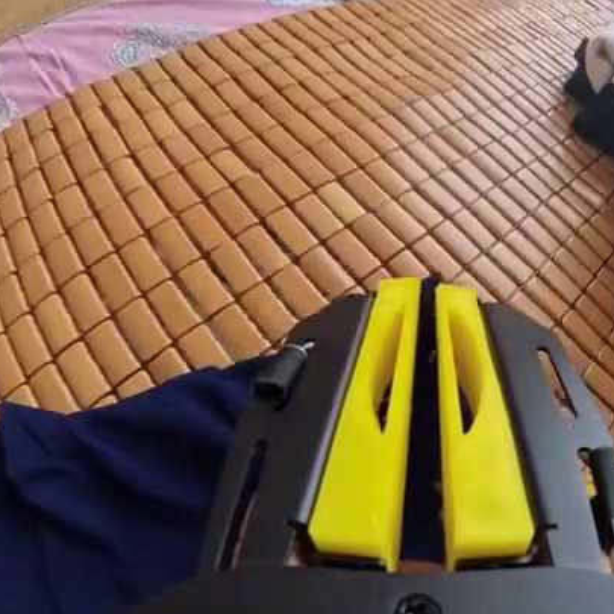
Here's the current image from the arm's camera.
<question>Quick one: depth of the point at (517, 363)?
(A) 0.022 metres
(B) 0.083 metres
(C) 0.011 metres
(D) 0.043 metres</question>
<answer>(B) 0.083 metres</answer>
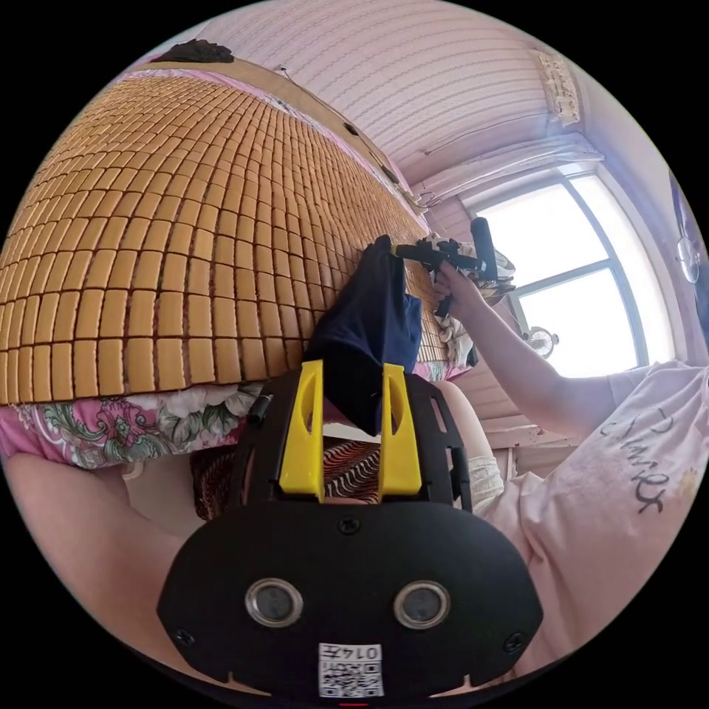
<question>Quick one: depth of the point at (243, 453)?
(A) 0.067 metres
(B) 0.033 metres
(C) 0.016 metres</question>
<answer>(A) 0.067 metres</answer>
